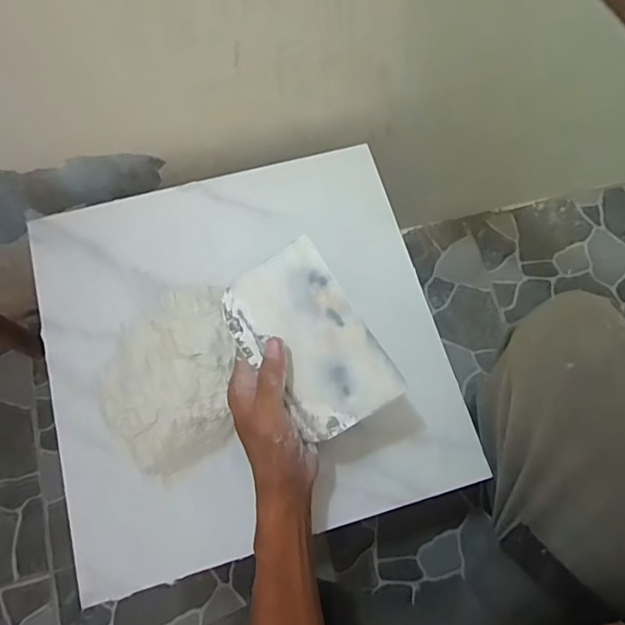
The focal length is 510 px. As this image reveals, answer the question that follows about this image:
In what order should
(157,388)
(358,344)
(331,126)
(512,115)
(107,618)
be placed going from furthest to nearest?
1. (512,115)
2. (107,618)
3. (331,126)
4. (157,388)
5. (358,344)

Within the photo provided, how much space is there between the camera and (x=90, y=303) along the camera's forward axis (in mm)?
533

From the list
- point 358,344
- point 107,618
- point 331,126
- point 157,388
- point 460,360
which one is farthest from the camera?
point 460,360

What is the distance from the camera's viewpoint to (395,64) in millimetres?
547

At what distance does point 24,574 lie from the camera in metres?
0.71

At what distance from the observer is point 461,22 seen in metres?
0.91

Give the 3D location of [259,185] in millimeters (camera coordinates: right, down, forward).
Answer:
(-59, -140, 569)

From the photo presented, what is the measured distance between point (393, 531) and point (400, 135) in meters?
0.70

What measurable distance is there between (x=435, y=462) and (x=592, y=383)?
6.52 inches

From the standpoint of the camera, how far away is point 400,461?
0.49 meters

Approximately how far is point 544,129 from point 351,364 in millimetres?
813

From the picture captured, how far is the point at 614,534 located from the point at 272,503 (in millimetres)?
266

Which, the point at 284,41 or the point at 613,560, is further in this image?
the point at 284,41

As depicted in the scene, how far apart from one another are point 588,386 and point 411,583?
482mm

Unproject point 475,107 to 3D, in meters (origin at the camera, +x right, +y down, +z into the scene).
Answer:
(0.309, -0.389, 0.971)

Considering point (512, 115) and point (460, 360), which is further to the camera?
point (512, 115)

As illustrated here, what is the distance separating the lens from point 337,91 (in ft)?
1.83

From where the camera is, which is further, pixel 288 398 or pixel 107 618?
pixel 107 618

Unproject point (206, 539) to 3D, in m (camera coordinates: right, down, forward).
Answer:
(-0.107, 0.229, 0.517)

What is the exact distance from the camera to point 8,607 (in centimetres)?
68.5

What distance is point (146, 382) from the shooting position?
0.47 m

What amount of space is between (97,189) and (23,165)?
0.271 ft

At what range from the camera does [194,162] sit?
2.028 ft
